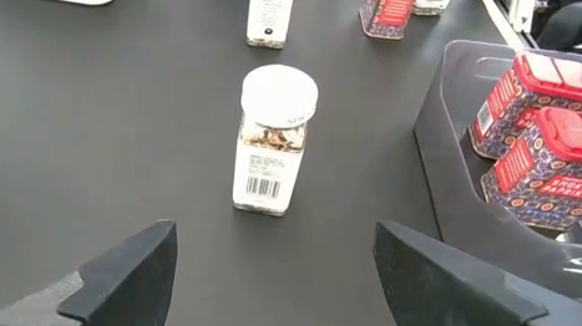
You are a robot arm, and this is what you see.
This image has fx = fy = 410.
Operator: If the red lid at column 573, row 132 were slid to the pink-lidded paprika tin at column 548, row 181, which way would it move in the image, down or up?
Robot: down
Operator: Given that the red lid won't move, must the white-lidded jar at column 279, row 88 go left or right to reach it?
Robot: right
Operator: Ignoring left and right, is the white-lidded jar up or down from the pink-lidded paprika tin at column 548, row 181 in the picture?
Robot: up
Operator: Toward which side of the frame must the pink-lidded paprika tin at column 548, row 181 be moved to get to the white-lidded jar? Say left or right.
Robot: left
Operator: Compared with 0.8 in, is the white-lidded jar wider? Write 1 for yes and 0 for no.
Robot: 1
